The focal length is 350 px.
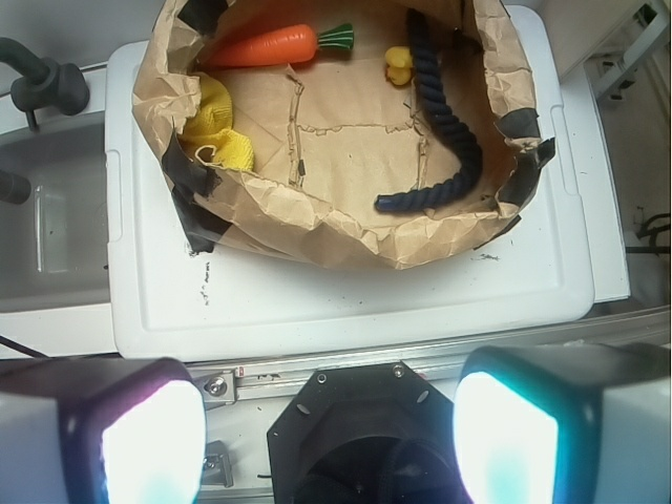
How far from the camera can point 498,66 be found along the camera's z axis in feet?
0.629

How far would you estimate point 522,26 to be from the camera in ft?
0.948

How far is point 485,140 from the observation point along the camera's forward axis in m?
0.271

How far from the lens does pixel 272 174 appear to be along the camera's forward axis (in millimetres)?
285

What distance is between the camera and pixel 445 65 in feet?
0.937

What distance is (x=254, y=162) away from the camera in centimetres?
28.6
